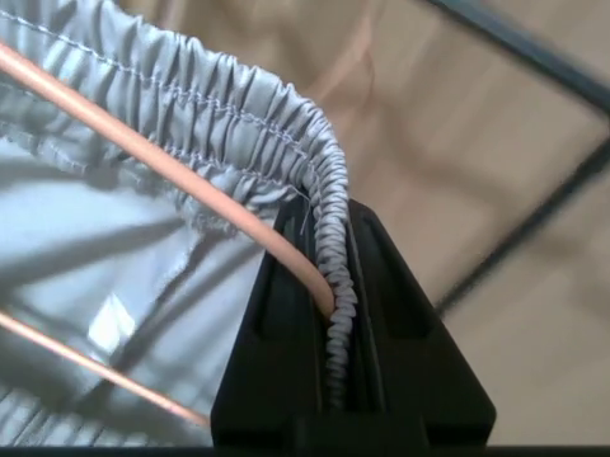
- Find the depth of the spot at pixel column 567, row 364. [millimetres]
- 778 mm
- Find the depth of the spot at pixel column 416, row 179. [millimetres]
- 661 mm
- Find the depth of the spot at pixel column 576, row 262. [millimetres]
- 655 mm
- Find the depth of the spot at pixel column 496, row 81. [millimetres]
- 547 mm
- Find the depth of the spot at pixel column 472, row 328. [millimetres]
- 793 mm
